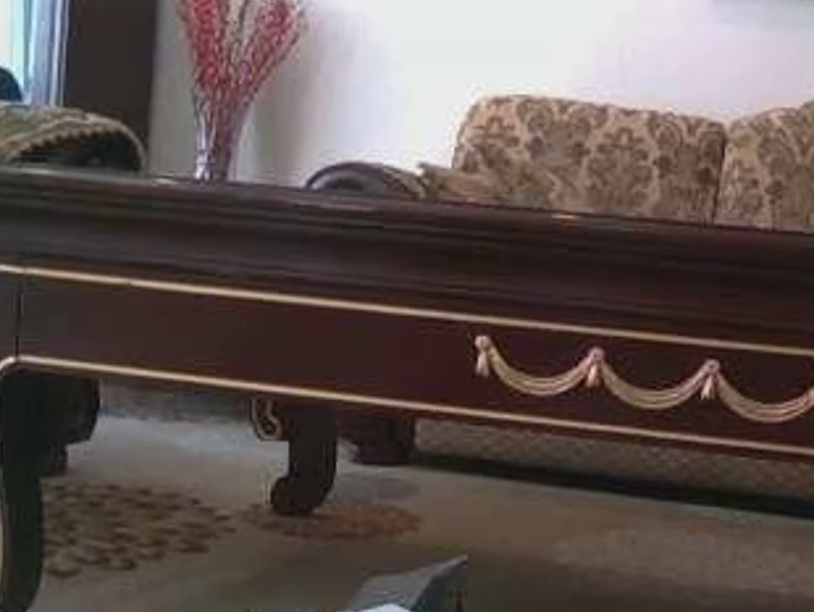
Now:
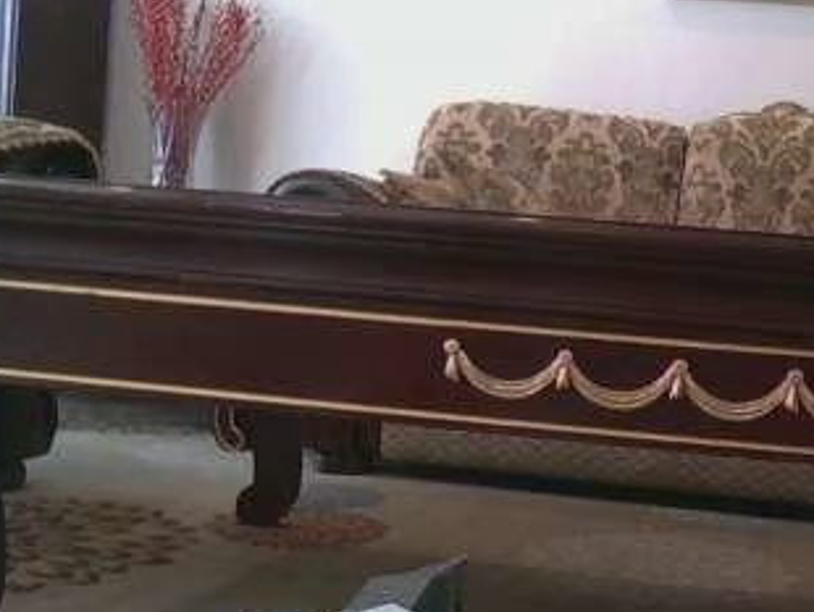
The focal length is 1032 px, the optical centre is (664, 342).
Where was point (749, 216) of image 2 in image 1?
[787, 214]
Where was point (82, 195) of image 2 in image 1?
[122, 187]
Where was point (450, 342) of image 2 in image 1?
[481, 338]
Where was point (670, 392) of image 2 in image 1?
[702, 392]
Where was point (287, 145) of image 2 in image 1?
[330, 137]
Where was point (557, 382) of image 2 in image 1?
[588, 380]
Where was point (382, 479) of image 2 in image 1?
[417, 471]
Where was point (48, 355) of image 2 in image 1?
[86, 345]
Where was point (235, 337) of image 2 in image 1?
[268, 330]
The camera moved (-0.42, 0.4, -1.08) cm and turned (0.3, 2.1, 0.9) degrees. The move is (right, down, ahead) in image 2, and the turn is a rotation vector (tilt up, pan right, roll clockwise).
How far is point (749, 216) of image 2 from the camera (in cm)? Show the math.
Match in image 1: (787, 214)
Lens distortion: small
With the camera's turn undone = (787, 214) rotated by (-0.3, -2.1, -0.9) degrees = (747, 218)
Shift in x = 747 - 749 = -2 px, too small to triangulate
Depth by eye ≈ 274.4 cm
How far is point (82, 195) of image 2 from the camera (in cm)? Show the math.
Match in image 1: (122, 187)
Lens distortion: small
With the camera's turn undone = (122, 187) rotated by (-0.3, -2.1, -0.9) degrees = (71, 198)
Shift in x = 71 - 82 = -11 px
Pixels from centre = 71 - 664 = -593 px
Depth = (focal length * move right - pixels from centre * move ahead) / shift = (1032 * (-0.42) - (-593) * (-1.08)) / (-11) = (-433.44 - 640.44) / (-11) = -1073.88 / (-11) = 97.6 cm
